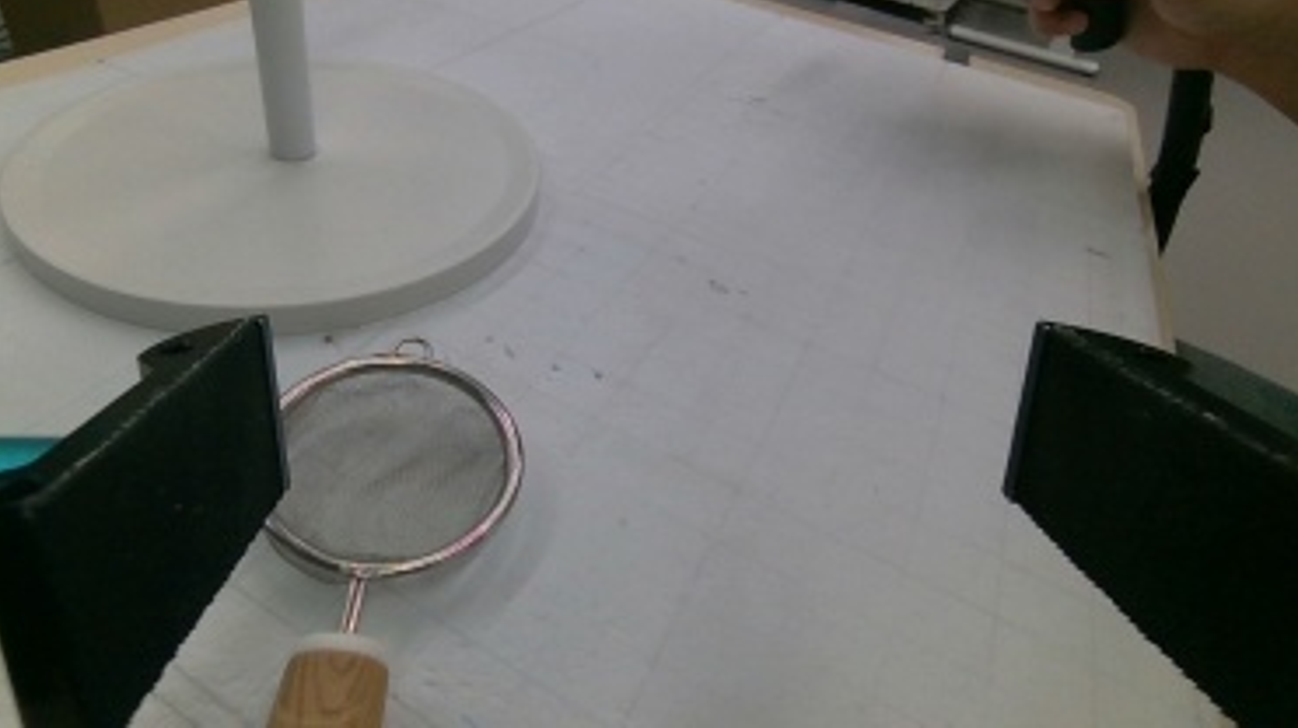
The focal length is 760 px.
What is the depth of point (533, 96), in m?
0.426
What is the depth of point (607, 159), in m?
0.376
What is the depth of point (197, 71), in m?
0.375
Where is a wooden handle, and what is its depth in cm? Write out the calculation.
Location: (337, 680)
Opposite edges: (281, 686), (386, 686)
Size in pixels = 386 − 281 = 105 px
Real size ≈ 2.0 cm
Depth = focal length × real size ÷ size in pixels = 760 × 2.0 ÷ 105 = 14.5 cm
